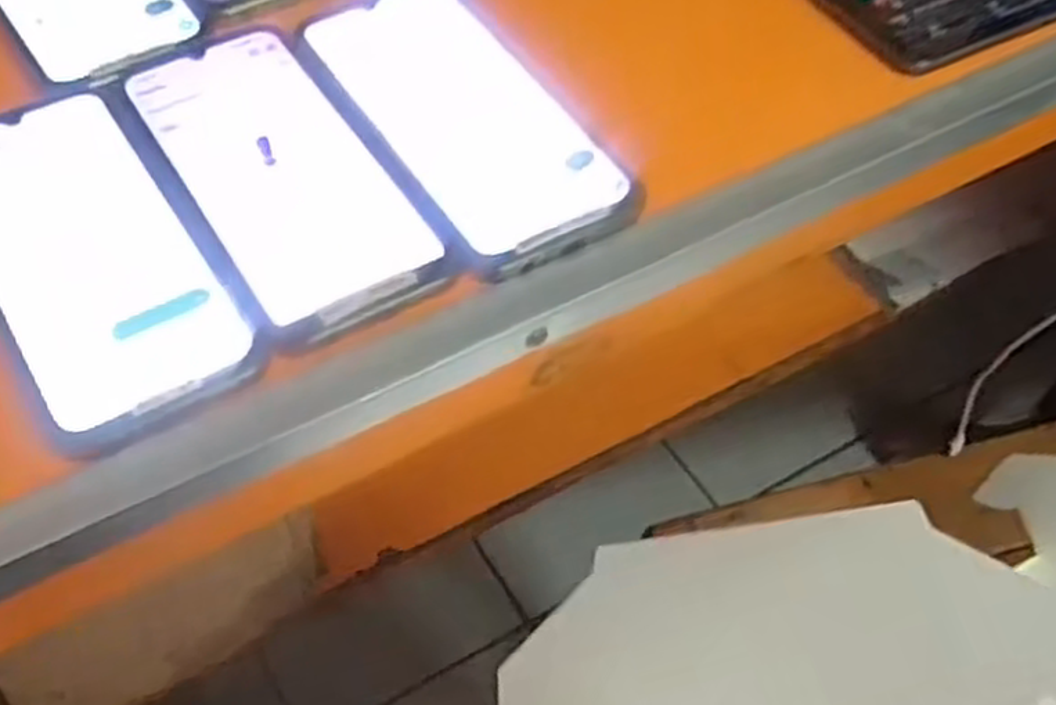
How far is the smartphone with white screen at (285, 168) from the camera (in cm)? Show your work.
Edges: (207, 46), (375, 316)
Actual span ≈ 12.8 cm
Apparent span = √((375 − 207)² + (316 − 46)²) = 318 px
Focal length ≈ 980 px
Distance from the camera = focal length × actual span / apparent span = 980 × 12.8 / 318 = 39.4 cm
